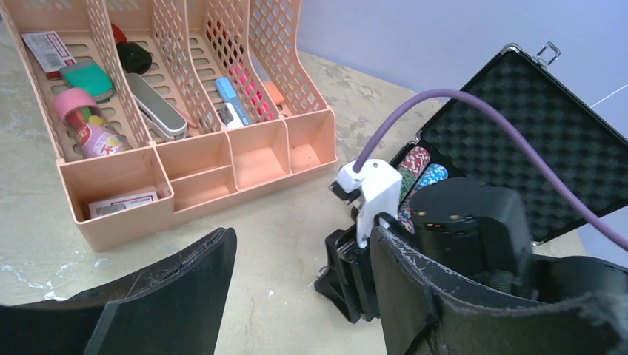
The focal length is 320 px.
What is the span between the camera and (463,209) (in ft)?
0.660

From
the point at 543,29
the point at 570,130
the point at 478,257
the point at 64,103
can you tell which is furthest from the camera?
the point at 543,29

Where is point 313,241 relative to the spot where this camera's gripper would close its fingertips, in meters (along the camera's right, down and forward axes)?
(0.000, 0.061, 0.302)

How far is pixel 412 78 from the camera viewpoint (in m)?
0.706

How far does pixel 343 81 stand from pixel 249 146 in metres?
0.301

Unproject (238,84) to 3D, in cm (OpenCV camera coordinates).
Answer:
(-12.5, -14.9, 49.4)

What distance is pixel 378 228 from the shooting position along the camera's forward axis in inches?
5.39

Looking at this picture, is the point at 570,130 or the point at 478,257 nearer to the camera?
the point at 478,257

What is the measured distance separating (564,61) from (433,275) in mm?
809

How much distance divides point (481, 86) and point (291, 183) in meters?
0.337

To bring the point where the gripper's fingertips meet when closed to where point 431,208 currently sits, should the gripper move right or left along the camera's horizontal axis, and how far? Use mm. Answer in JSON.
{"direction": "right", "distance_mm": 83}

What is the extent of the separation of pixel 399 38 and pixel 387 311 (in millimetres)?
620

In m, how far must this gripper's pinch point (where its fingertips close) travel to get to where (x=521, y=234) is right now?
0.150

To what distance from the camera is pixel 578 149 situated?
0.473 metres

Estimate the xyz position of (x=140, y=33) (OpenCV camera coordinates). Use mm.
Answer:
(-276, -227, 487)

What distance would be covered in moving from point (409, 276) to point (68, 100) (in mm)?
435

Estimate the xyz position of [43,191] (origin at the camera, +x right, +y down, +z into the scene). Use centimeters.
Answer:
(-30.7, 1.2, 35.0)

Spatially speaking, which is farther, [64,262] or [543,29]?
[543,29]

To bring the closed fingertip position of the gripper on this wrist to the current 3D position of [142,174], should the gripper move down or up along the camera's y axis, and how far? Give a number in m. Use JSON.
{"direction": "up", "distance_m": 0.031}

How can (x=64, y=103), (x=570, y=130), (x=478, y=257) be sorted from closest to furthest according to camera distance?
(x=478, y=257) < (x=64, y=103) < (x=570, y=130)

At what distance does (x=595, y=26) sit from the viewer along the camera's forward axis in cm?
60.0

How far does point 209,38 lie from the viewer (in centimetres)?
53.0

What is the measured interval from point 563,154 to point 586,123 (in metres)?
0.055

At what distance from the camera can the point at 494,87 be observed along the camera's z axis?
1.612 ft

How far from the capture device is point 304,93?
0.497 m

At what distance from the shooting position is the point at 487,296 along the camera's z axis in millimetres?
70

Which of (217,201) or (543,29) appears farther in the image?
(543,29)
